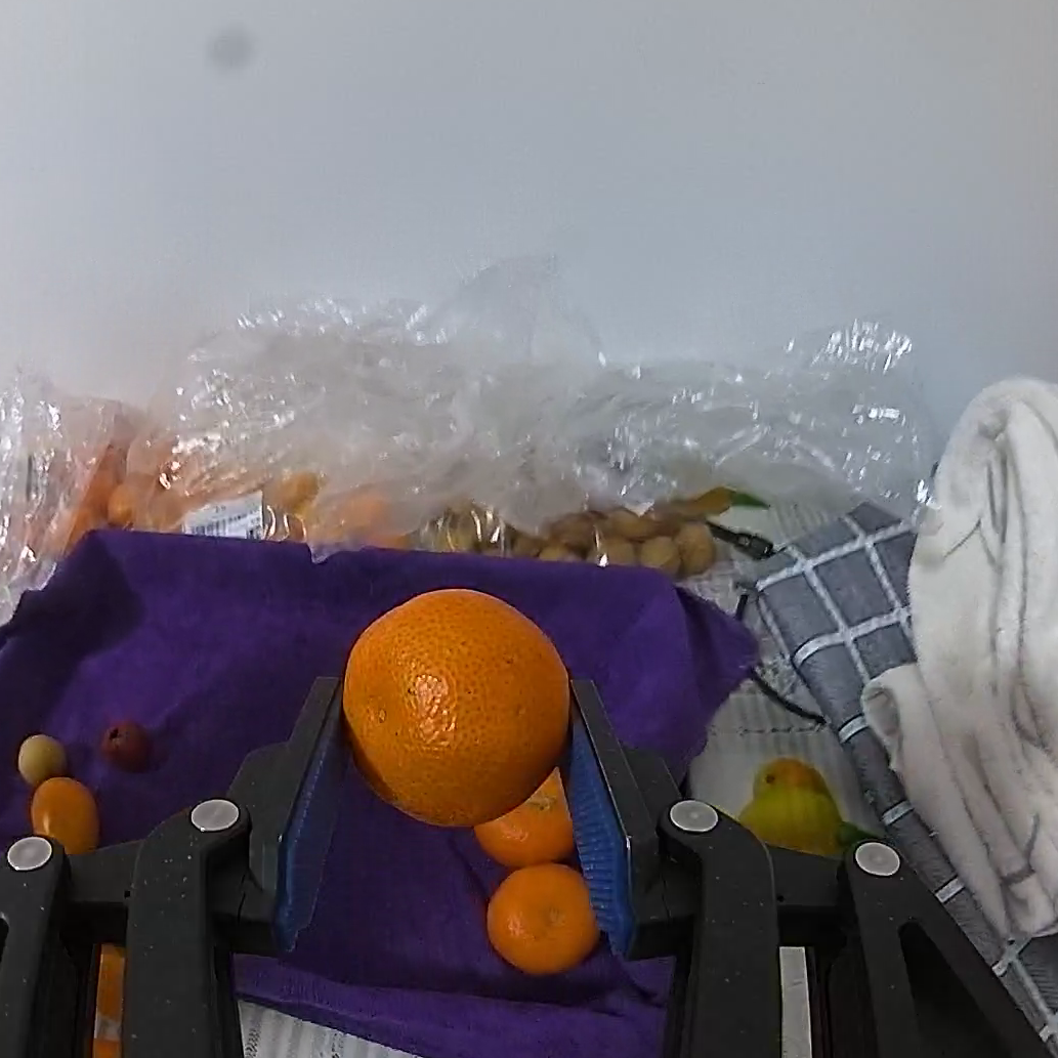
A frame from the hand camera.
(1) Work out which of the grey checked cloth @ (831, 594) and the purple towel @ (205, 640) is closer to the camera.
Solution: The grey checked cloth.
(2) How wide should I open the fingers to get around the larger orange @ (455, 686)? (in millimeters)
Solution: 38 millimeters.
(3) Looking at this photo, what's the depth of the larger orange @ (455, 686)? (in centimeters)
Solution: 10 centimeters.
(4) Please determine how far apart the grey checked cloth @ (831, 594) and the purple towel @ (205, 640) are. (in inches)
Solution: 12 inches.
